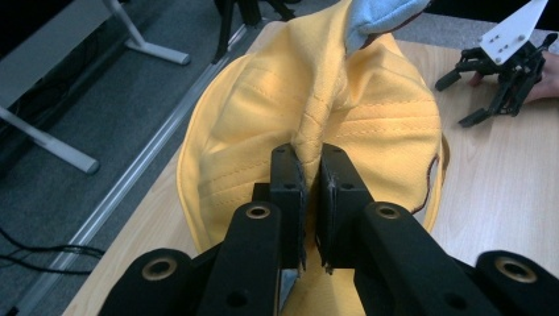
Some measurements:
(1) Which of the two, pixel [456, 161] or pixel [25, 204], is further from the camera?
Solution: Pixel [25, 204].
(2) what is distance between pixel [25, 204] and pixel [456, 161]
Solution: About 168.9 centimetres.
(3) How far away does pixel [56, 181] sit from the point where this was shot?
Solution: About 134.0 centimetres.
